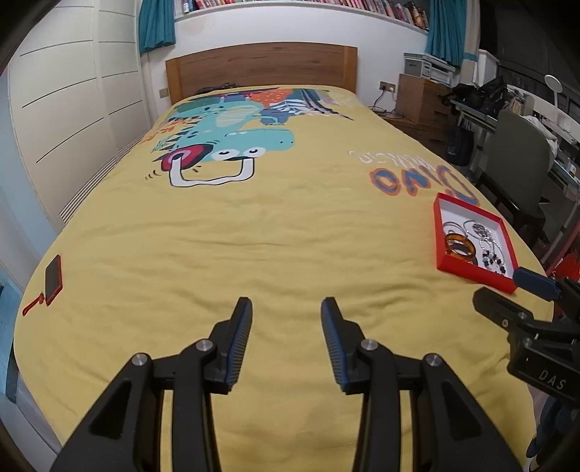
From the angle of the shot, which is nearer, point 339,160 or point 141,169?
point 339,160

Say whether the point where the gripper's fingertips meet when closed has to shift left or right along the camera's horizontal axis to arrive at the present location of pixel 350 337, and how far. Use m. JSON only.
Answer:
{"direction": "right", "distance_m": 0.027}

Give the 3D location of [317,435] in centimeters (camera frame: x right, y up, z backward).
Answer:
(3.3, -20.2, -17.1)

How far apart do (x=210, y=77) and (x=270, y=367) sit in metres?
1.941

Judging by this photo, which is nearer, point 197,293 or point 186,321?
point 186,321

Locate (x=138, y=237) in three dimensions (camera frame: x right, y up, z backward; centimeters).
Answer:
(-30.6, 1.6, -38.6)

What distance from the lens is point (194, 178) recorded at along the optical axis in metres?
0.529

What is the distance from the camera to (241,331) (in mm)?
94

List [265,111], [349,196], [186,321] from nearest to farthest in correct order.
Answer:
[186,321], [349,196], [265,111]

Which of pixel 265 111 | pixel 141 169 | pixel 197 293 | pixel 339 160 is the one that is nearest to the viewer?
pixel 197 293

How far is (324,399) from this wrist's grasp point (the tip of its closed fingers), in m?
0.158

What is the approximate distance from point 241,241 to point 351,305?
0.665 feet

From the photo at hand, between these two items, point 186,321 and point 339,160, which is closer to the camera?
point 186,321

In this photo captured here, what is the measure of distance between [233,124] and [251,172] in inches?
20.85

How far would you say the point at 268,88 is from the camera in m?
1.249

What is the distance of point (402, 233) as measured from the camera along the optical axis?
37.2 cm

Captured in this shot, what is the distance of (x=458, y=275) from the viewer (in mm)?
304

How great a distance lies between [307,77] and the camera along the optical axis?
141.5 centimetres

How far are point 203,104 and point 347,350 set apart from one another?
62.57 inches

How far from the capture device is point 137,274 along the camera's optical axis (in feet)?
1.060

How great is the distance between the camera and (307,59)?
1308mm

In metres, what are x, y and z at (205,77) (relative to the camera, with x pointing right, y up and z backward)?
(-0.657, 1.345, -1.329)

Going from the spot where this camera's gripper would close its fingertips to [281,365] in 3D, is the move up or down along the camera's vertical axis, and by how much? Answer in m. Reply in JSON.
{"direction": "down", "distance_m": 0.106}

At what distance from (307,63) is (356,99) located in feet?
1.782

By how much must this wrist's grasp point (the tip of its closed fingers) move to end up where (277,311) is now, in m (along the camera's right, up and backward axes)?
(-0.013, -0.052, -0.153)

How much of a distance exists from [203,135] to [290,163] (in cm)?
48.4

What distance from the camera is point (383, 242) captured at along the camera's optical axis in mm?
357
